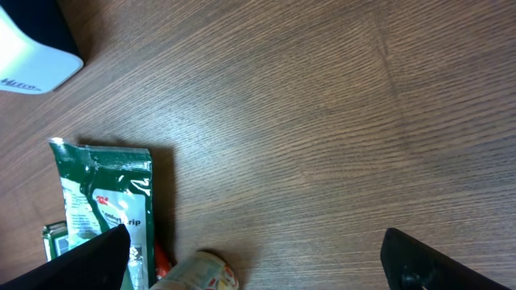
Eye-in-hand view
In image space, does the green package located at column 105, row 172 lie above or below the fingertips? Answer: above
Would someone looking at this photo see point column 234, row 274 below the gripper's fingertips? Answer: yes
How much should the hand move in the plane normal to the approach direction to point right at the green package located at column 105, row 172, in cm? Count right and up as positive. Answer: -14.4, -5.6
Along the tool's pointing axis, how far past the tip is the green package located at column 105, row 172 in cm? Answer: 14.1
